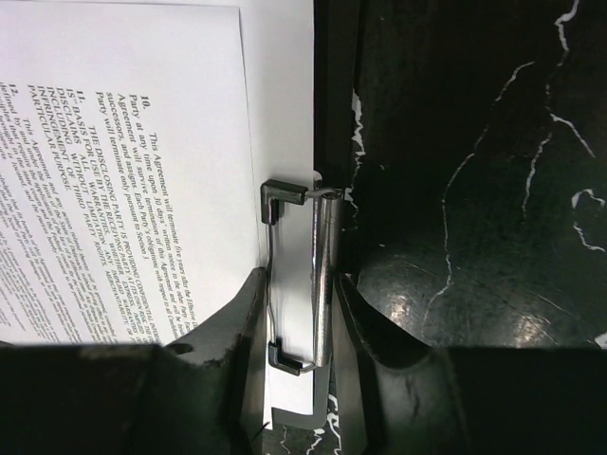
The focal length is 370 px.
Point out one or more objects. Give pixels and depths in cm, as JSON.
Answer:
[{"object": "metal clip", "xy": [321, 266], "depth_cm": 14.1}]

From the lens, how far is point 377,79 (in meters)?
0.106

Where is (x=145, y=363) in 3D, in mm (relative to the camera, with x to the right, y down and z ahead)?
(-16, 13, 37)

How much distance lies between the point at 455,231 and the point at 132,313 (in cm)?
16.8

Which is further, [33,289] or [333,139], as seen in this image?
[33,289]

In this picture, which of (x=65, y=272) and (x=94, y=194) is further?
(x=65, y=272)

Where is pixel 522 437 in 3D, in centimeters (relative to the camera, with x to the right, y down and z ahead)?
(1.7, 1.6, 2.9)

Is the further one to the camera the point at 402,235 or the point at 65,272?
the point at 65,272

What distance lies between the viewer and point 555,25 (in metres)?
0.088

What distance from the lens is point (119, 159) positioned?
5.70 inches

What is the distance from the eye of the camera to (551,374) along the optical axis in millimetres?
32

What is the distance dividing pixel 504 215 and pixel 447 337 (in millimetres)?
59

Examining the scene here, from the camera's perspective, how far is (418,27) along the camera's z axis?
0.316ft

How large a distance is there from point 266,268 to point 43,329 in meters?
0.178

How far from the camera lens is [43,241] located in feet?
0.611

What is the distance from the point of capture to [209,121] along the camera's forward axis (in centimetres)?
12.5

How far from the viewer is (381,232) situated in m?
0.132
